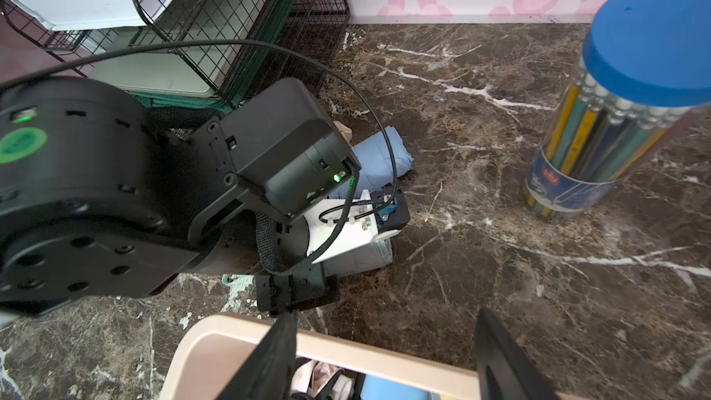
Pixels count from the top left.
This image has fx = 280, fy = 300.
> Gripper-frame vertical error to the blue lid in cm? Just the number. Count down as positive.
-8.1
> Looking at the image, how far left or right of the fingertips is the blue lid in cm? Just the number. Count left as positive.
-14.2
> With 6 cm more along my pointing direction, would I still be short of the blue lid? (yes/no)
Yes.
